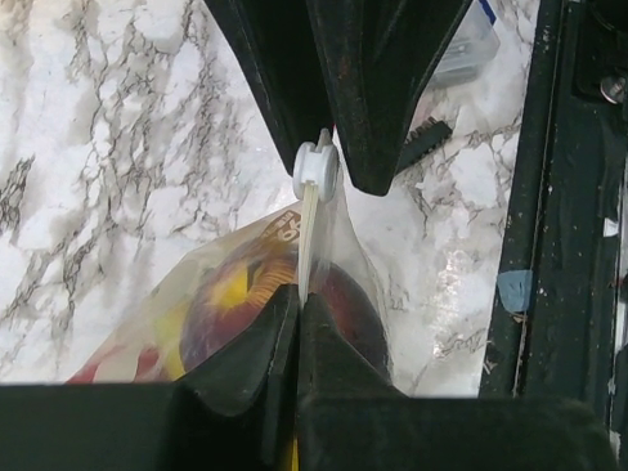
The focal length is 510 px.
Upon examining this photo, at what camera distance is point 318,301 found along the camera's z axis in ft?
0.430

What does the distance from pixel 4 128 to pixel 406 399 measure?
1.532 ft

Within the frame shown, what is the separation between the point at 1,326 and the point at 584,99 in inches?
19.76

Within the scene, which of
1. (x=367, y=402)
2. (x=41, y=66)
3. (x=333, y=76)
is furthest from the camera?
(x=41, y=66)

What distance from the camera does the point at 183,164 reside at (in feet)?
1.326

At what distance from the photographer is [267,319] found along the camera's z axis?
0.378 ft

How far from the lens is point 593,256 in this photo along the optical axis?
389 millimetres

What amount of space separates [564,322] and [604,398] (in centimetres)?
5.8

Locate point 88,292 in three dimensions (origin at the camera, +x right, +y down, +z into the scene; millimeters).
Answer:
(-164, 42, 365)

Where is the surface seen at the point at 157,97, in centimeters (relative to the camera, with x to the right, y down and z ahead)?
(-13.1, -11.6, 42.5)

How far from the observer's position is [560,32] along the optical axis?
0.466 meters

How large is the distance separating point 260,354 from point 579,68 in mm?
462

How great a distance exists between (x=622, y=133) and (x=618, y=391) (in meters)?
0.218

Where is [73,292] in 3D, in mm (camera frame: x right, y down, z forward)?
(-174, 42, 365)

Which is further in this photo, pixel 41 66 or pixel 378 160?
pixel 41 66

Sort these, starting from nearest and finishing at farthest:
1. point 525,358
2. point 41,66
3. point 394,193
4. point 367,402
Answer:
point 367,402
point 525,358
point 394,193
point 41,66

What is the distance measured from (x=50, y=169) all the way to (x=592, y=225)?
17.07 inches

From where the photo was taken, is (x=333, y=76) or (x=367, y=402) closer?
(x=367, y=402)

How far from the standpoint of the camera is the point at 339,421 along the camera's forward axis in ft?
0.107

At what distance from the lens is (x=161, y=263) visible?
37.5cm

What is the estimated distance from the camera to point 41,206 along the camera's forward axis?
38.8 centimetres

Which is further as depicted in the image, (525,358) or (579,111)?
(579,111)

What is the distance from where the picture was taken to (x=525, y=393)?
0.352 metres
